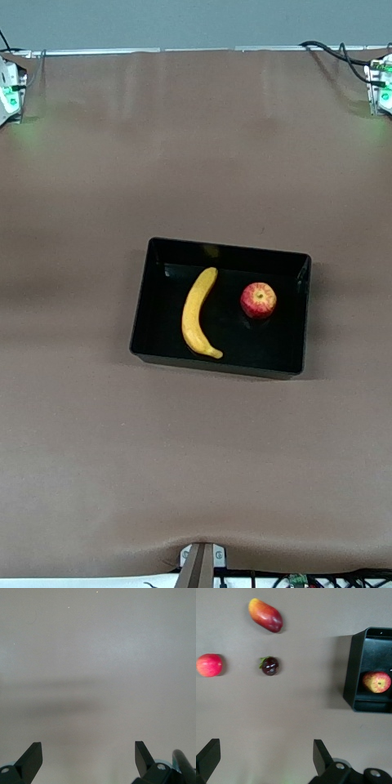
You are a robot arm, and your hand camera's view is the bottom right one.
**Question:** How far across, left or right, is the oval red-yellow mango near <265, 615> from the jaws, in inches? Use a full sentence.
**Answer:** The left-right offset of the oval red-yellow mango near <265, 615> with respect to the end effector is 0.8 in left.

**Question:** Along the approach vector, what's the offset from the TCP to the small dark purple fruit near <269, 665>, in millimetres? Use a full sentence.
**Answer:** Looking down the gripper's axis, the fingertips are behind the small dark purple fruit near <269, 665> by 341 mm.

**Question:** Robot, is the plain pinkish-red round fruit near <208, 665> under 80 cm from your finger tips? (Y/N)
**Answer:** Y

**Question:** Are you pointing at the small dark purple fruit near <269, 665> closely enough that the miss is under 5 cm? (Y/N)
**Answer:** N

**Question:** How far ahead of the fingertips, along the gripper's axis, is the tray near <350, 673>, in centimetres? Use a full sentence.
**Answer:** Projected onto the approach axis, the distance from the fingertips to the tray near <350, 673> comes to 35.1 cm.

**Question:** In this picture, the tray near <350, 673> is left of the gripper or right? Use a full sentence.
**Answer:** With respect to the fingers, the tray near <350, 673> is located on the right.

